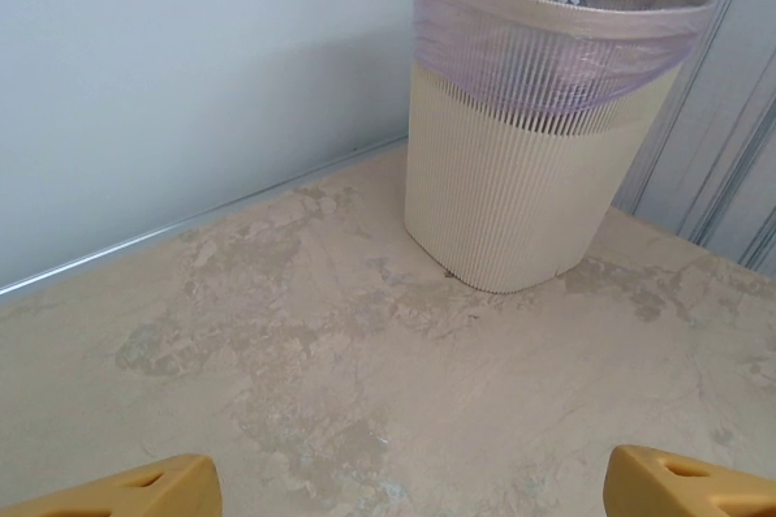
| sideways move to the bin located at (x=537, y=94) | 10.6 cm right. |
| the bin located at (x=537, y=94) observed depth | 41.5 cm. |
| up/down move to align with the bin located at (x=537, y=94) (tool frame) | 3.1 cm up. |
